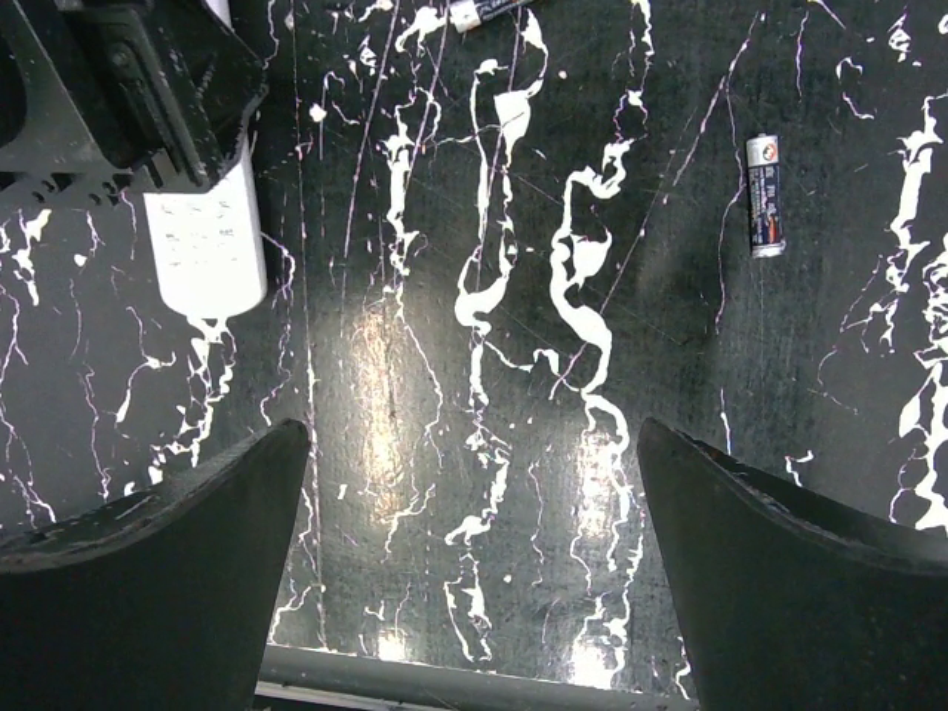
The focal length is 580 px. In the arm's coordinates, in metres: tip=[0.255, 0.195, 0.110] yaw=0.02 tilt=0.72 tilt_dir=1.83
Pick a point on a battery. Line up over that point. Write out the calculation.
Battery: at (768, 243)
Where the gripper would land: (525, 368)
Offset right in the picture ≈ 0.090 m
Offset up in the picture ≈ 0.050 m
Picture right, in the arm's axes = (cos(yaw), sin(yaw)) = (cos(0.02), sin(0.02)) = (1.000, 0.020)
Picture up, in the arm's axes = (-sin(yaw), cos(yaw)) = (-0.020, 1.000)
Move = offset right × picture right + offset up × picture up = 0.090 × (1.000, 0.020) + 0.050 × (-0.020, 1.000) = (0.089, 0.052) m
New position = tip + move = (0.255, 0.195) + (0.089, 0.052) = (0.344, 0.247) m
Distance to move = √(0.089² + 0.052²) = 0.103 m
Lined up already (within 0.02 m)? 0.103 ≥ 0.02, so no
